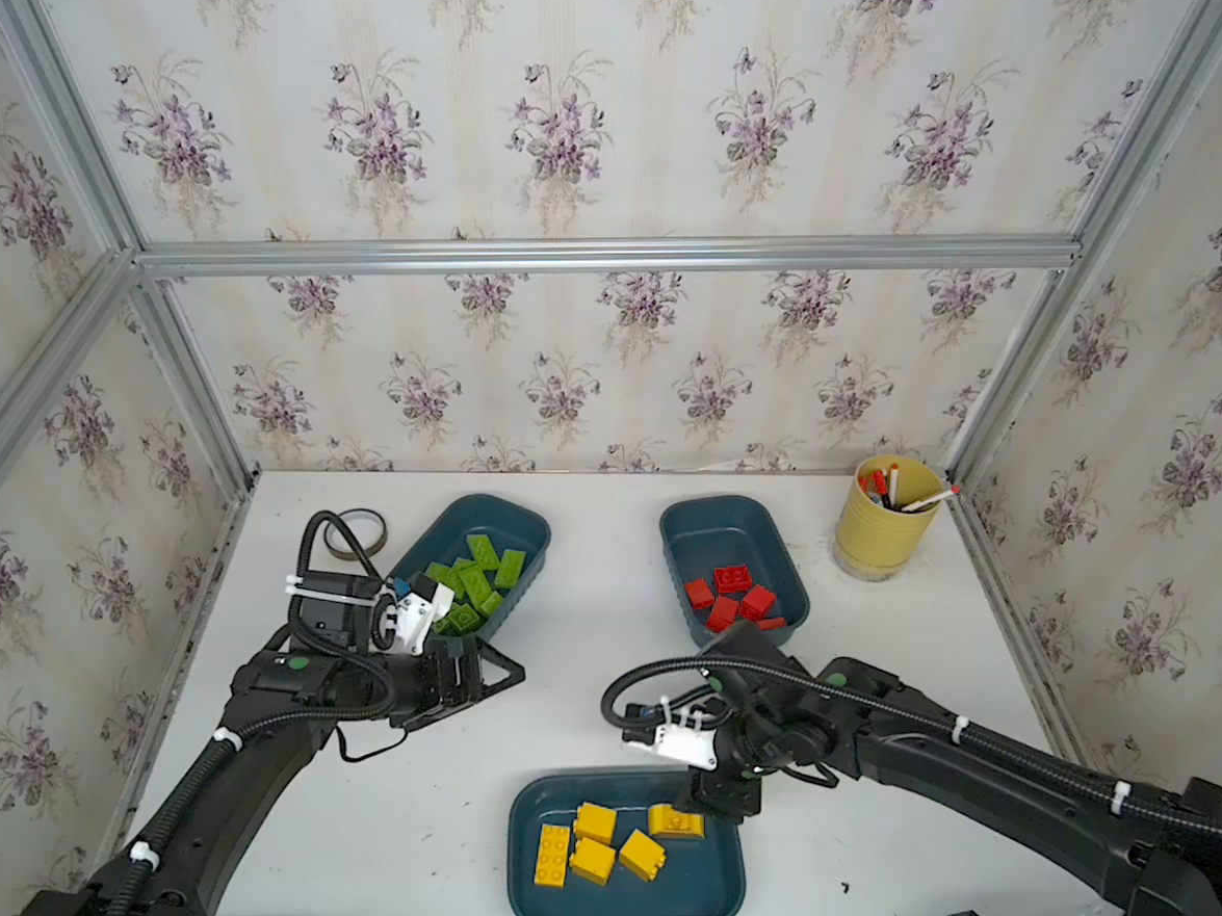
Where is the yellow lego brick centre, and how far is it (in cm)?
(595, 819), 85.1 cm
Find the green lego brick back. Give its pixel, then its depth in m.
(481, 546), 1.122 m
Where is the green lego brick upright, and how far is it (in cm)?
(507, 572), 109.5 cm
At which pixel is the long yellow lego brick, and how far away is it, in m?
(553, 843), 0.847 m
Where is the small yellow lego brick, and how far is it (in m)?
(593, 860), 0.822 m
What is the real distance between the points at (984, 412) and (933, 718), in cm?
82.9
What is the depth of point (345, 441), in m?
1.223
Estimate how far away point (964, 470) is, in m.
1.268
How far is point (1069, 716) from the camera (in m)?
1.025
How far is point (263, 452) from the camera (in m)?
1.230
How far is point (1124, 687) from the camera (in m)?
0.946
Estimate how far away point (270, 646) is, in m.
0.645
